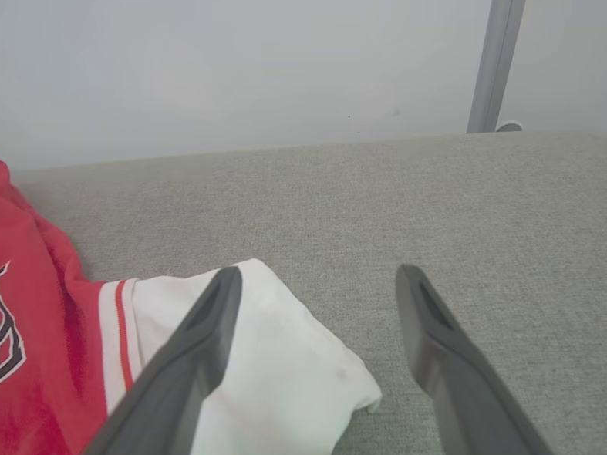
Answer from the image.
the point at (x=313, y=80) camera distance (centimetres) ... 50.1
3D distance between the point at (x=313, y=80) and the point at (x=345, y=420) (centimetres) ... 43.7
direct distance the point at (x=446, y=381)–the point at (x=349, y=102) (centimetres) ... 49.5
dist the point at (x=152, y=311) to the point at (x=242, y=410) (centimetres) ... 7.7
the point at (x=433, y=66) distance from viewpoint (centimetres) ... 49.6
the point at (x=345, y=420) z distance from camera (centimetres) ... 16.1
